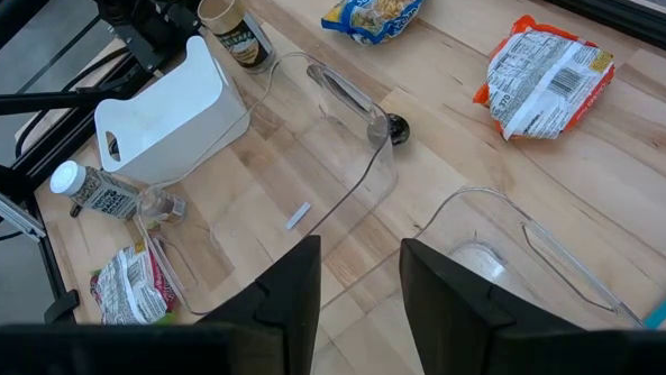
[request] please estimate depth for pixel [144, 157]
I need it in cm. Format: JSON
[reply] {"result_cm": 46.6}
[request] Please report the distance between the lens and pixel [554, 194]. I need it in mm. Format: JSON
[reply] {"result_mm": 356}
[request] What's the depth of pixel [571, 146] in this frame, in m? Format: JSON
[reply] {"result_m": 0.367}
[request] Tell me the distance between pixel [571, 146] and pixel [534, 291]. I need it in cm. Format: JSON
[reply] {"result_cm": 15.1}
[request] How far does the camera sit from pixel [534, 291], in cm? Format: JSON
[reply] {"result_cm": 33.2}
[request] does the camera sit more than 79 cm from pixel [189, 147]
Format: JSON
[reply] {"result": false}
